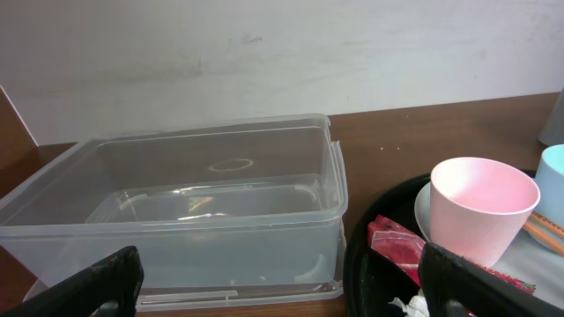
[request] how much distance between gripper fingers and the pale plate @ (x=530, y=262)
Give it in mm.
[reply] 295
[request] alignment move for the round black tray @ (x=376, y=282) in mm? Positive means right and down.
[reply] (89, 149)
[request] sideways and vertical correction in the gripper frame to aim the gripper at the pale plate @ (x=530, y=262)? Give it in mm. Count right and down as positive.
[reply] (232, 132)
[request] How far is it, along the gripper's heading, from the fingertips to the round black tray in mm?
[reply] 118
